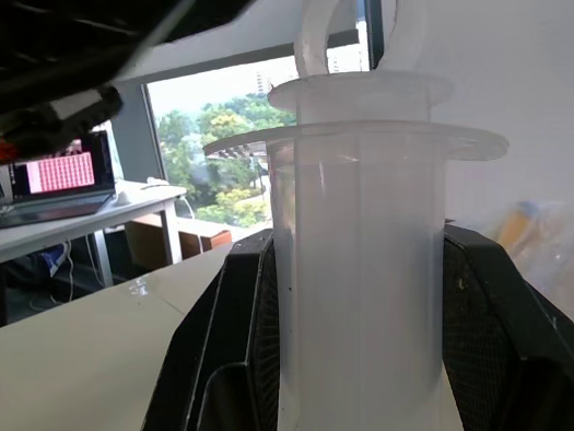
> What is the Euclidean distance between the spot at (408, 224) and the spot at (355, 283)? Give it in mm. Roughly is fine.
15
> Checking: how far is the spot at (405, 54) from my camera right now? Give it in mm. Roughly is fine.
84
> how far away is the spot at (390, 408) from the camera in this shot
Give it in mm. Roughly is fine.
85
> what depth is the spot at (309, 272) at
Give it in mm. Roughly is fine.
83
